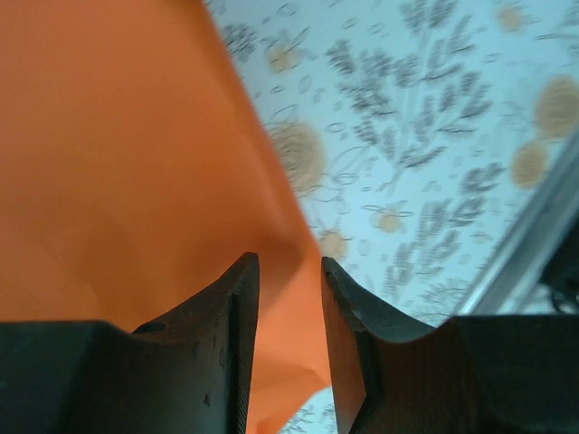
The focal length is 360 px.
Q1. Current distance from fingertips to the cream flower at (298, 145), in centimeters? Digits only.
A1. 7.1

